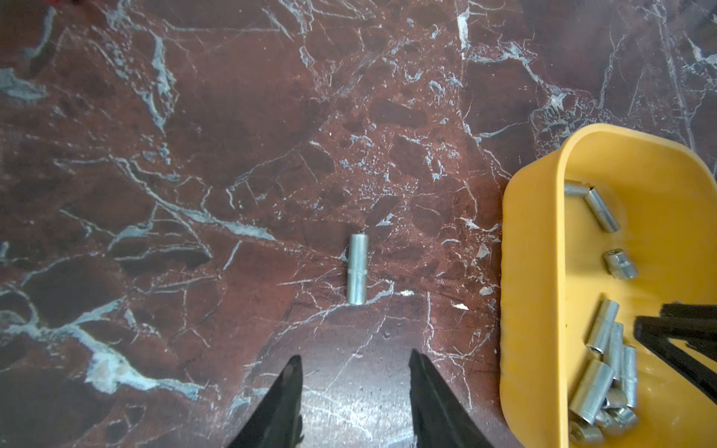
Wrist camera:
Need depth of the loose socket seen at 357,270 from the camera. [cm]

About 18.4 centimeters.

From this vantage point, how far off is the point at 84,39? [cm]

About 17.3 centimeters.

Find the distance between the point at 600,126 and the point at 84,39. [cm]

About 36.7 centimeters.

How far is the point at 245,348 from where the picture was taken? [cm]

About 17.3 centimeters.

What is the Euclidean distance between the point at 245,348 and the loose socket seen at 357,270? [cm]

About 9.2 centimeters.

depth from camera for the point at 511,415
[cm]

About 19.1 centimeters.

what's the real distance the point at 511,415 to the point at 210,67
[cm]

About 33.7 centimeters.

